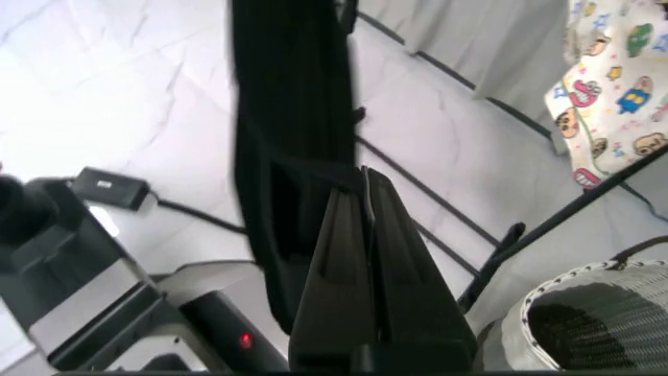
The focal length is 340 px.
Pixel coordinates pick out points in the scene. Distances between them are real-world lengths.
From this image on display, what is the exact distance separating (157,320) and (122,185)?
0.731 meters

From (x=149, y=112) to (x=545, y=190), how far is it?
4.945 feet

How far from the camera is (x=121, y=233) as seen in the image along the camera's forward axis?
1010 mm

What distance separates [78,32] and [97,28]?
2.96 inches

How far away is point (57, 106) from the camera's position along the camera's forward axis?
124.0cm

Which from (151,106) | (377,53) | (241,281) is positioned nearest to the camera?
(241,281)

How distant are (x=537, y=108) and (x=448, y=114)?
354 millimetres

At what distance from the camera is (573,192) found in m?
1.264

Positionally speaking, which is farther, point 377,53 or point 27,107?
point 377,53

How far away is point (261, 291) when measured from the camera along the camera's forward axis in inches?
28.35

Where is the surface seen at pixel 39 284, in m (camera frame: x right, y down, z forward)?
(-0.407, 0.134, 0.471)

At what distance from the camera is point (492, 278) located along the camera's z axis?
1056 millimetres

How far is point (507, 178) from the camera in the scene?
4.170 ft

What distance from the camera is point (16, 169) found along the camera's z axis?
107.8 centimetres

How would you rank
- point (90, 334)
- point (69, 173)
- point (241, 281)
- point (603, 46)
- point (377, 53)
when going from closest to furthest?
point (90, 334) < point (603, 46) < point (241, 281) < point (69, 173) < point (377, 53)

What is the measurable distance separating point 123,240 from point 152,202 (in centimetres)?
14.3

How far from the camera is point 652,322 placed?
2.488 feet

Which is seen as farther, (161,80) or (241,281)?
(161,80)

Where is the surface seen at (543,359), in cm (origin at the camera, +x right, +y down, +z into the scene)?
(34.6, 27.8, 54.6)

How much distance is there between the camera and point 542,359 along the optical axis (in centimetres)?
54.6

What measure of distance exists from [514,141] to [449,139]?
0.276 metres

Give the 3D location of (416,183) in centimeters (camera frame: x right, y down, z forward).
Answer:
(30.9, -2.0, 121.8)

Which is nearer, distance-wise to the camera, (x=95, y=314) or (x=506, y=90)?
(x=95, y=314)
